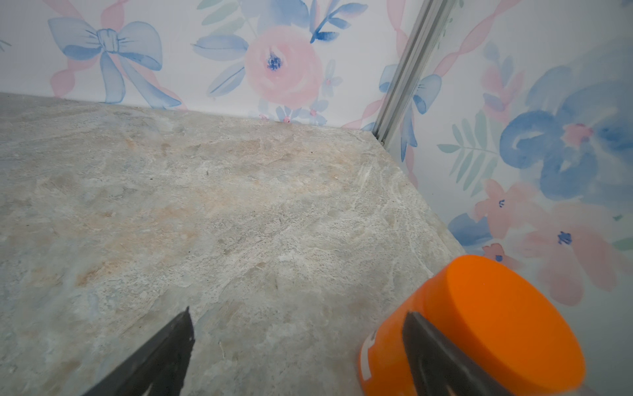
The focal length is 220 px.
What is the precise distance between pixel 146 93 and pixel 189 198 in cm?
26.8

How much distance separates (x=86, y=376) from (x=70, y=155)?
24.1 cm

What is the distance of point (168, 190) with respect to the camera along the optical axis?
9.86 inches

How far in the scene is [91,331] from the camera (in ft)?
0.489

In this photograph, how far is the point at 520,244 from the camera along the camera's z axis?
0.271 m

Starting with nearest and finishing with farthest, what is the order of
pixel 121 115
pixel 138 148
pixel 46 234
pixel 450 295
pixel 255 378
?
pixel 450 295 → pixel 255 378 → pixel 46 234 → pixel 138 148 → pixel 121 115

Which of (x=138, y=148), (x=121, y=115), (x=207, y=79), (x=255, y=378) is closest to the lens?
(x=255, y=378)

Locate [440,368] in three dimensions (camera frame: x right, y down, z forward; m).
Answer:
(0.047, 0.053, 0.073)

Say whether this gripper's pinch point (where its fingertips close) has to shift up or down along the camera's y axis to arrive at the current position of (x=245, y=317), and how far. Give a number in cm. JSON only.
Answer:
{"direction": "down", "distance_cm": 3.7}

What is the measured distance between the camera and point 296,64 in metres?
0.407

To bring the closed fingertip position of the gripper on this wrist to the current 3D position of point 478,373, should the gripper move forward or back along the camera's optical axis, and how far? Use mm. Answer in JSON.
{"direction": "back", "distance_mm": 33}

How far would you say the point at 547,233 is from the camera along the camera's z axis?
0.808ft

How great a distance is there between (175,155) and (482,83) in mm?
436

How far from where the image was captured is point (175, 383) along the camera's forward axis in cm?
7.1

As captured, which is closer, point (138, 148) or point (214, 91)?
point (138, 148)

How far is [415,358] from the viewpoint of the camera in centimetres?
8.7

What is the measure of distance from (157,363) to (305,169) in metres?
0.284

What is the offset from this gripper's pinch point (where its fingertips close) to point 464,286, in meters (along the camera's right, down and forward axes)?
(0.073, -0.014, 0.002)

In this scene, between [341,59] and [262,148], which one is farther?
[341,59]

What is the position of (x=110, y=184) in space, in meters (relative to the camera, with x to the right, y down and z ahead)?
(-0.205, -0.014, 0.241)

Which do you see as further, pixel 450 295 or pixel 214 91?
pixel 214 91

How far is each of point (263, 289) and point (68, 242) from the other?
170 millimetres

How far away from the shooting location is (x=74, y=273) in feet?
0.566

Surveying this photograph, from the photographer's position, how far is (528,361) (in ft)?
0.260

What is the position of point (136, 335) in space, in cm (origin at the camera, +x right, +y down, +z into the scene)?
(-11.2, 8.8, 15.2)

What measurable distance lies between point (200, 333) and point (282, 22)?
1.392 ft

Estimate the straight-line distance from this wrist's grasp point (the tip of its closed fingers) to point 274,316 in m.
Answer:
0.094
